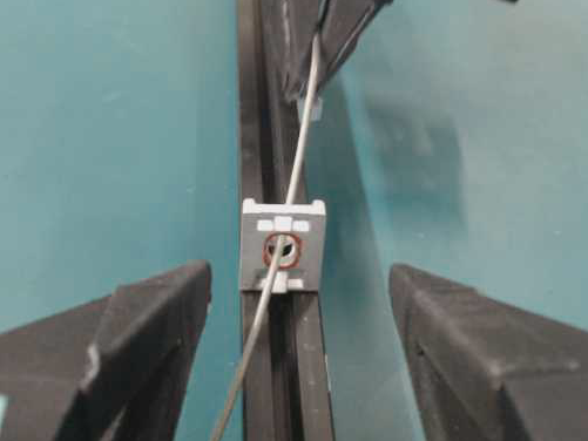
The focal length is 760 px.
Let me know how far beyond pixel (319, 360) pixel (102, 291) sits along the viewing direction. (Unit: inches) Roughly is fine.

2

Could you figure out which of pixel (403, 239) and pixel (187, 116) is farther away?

pixel (187, 116)

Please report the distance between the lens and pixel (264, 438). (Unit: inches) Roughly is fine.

6

